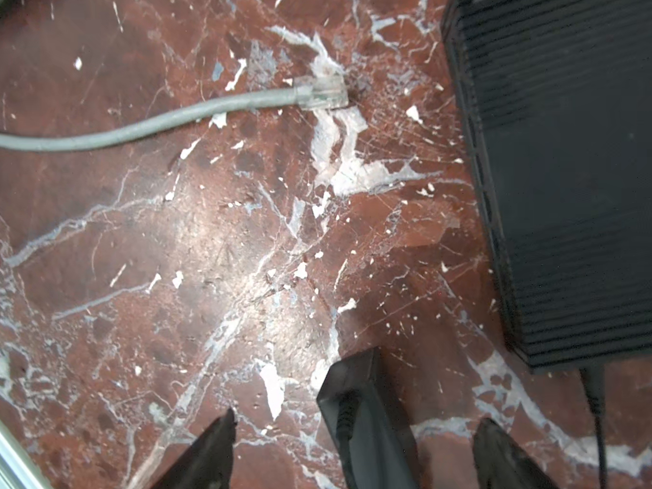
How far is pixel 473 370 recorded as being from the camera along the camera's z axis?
14.8cm

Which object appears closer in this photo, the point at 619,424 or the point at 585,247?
the point at 585,247

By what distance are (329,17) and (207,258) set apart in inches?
4.90

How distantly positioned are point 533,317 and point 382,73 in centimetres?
11.6

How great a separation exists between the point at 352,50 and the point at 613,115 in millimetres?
106

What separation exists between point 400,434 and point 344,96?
0.138 metres

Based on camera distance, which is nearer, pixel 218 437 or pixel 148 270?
pixel 218 437

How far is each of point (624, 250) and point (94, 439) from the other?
0.277 metres

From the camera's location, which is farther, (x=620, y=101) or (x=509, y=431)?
(x=509, y=431)

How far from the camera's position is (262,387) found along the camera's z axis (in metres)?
0.172

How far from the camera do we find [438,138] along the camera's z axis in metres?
0.144

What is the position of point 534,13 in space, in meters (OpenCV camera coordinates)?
(0.073, -0.076, 0.109)

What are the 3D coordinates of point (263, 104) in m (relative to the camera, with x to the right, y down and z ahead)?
(-0.027, -0.059, 0.148)

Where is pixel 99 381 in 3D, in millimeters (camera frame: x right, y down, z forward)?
(-128, 73, 194)

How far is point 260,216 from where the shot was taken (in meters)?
0.165

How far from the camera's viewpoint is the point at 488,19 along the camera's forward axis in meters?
0.113

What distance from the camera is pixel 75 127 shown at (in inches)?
7.25

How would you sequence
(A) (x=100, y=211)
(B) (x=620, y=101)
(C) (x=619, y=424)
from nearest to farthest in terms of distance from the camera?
(B) (x=620, y=101) → (C) (x=619, y=424) → (A) (x=100, y=211)

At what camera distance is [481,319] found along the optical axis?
0.146 metres

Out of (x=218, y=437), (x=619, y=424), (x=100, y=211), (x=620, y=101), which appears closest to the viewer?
(x=218, y=437)

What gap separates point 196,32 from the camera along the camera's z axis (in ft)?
0.542

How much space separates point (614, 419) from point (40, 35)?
336mm

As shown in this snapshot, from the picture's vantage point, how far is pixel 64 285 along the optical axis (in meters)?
0.193
